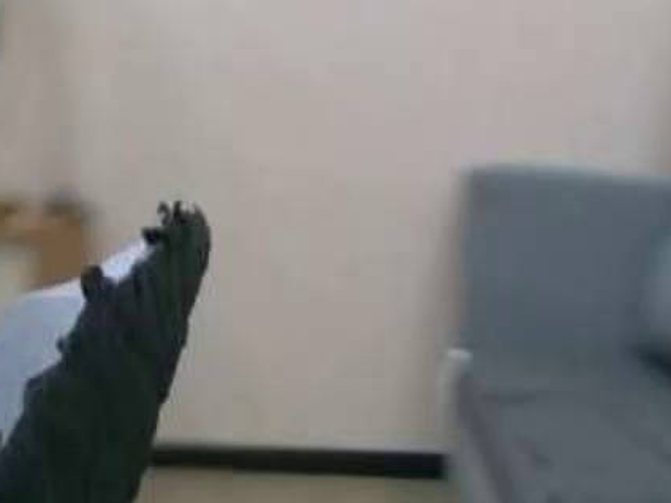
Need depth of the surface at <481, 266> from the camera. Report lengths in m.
1.66 meters

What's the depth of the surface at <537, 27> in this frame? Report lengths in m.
1.77 meters

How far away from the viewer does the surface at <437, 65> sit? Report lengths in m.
1.79 meters

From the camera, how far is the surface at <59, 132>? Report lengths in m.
1.83 meters

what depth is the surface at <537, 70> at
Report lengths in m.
1.78 meters

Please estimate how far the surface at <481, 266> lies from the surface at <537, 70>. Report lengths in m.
0.40 meters

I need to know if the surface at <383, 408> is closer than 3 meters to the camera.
yes

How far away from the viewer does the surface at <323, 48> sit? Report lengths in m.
1.79 meters

